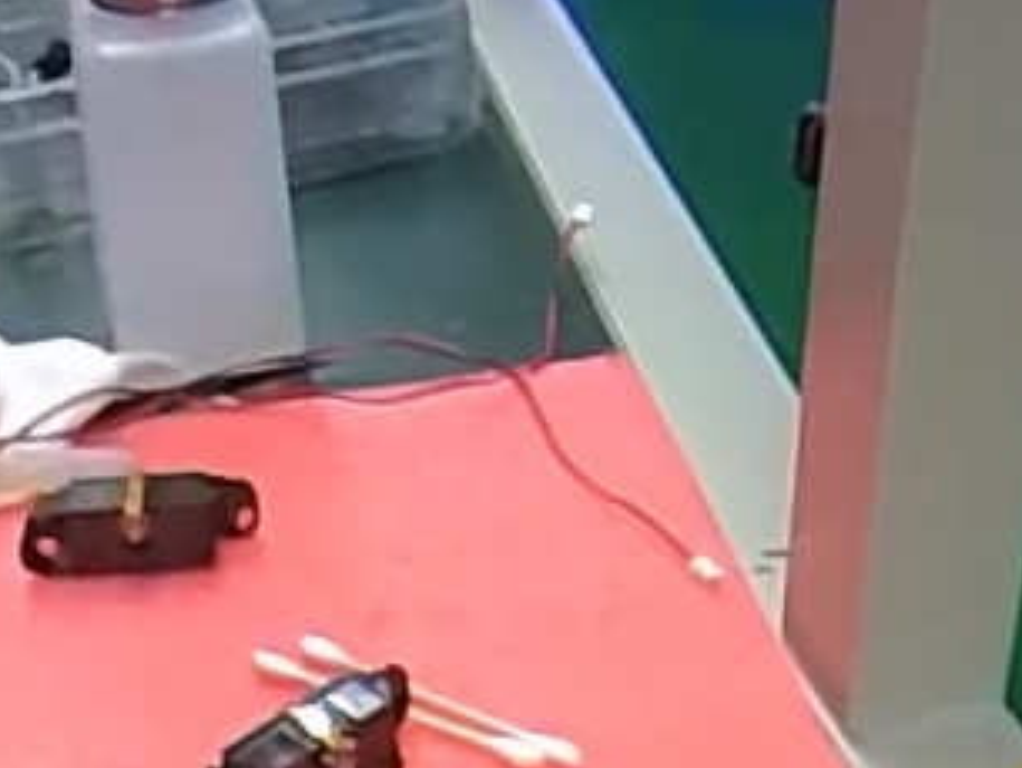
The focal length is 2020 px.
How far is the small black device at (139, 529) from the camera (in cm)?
48.9
